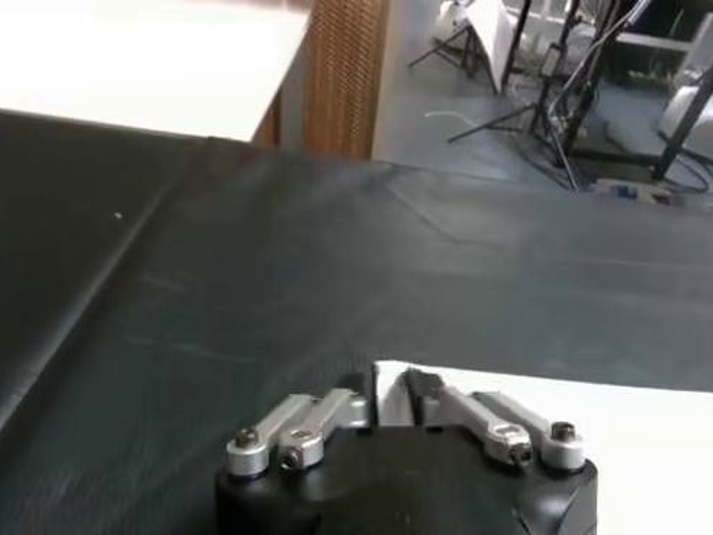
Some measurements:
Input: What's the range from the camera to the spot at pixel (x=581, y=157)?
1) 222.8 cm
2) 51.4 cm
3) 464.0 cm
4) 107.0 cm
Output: 1
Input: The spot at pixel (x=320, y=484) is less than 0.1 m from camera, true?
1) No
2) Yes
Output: 1
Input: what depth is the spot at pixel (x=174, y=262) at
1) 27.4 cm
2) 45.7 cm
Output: 1
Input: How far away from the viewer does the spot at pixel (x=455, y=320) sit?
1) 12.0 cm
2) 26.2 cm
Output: 2
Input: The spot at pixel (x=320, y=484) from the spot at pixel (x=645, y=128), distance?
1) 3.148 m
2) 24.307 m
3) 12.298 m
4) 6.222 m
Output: 1
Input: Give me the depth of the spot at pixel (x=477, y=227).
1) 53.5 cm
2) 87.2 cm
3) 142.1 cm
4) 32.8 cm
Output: 4
